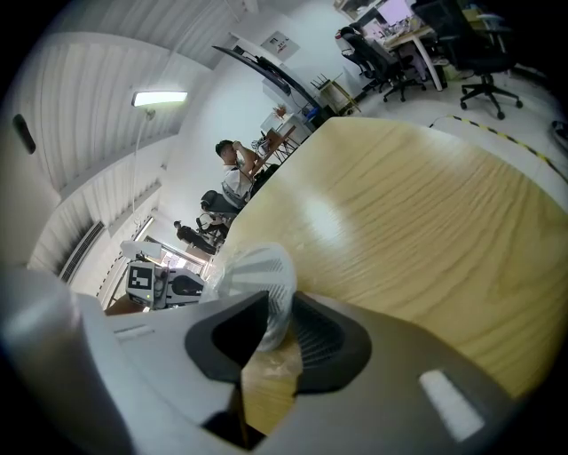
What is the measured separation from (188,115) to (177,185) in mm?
2056

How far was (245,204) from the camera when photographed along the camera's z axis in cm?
173.7

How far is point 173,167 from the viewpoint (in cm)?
307.3

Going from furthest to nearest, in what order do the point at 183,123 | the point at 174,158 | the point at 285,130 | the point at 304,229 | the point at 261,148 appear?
the point at 174,158
the point at 183,123
the point at 285,130
the point at 261,148
the point at 304,229

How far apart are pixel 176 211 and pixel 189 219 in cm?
58.8

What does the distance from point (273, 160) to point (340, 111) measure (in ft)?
5.70

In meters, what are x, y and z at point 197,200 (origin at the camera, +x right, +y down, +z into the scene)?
(-2.681, -0.809, 3.741)

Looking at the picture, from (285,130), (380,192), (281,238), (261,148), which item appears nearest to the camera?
(380,192)

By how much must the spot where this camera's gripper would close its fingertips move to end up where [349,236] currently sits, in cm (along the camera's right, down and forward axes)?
(7.4, -4.2, 2.1)

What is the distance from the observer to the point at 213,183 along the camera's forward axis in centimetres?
338.3

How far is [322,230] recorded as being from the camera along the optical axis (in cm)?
16.3

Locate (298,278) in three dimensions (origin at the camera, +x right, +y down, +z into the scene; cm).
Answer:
(1.8, 6.3, 15.4)

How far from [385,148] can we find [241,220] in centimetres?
48.1

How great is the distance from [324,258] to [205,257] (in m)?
5.19

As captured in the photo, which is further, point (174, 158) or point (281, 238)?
point (174, 158)

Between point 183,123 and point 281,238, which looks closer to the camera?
point 281,238

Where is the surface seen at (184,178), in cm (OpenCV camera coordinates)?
(-290.3, -140.9, 328.6)

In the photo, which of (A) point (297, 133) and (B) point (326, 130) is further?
(A) point (297, 133)

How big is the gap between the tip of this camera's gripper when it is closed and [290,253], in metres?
0.09

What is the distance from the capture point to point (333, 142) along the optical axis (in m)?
0.26

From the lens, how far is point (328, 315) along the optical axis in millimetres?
70

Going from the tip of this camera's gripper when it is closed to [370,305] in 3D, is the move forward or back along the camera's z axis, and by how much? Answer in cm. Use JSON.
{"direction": "back", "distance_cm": 2.6}

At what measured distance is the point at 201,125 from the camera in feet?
8.01

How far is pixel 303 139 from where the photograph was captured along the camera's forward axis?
255.5 centimetres

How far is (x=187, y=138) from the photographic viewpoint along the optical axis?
8.520ft

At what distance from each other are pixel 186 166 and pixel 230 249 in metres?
4.01

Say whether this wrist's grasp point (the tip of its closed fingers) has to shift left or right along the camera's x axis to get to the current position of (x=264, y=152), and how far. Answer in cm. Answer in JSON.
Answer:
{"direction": "left", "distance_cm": 17.8}
